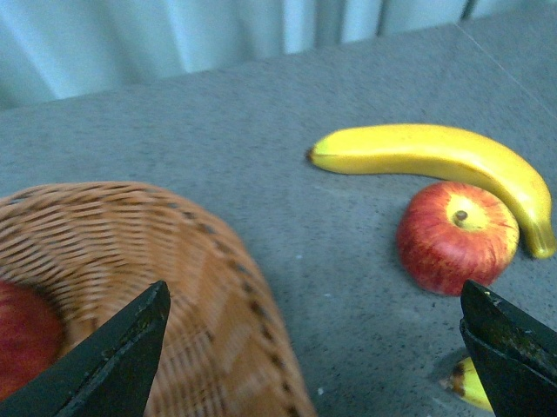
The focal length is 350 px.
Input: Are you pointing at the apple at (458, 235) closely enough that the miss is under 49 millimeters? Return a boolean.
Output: False
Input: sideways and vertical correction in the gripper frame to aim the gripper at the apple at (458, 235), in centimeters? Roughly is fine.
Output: 9 centimeters to the right, 4 centimeters down
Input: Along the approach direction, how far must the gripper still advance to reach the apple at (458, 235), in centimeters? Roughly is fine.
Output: Approx. 9 centimeters
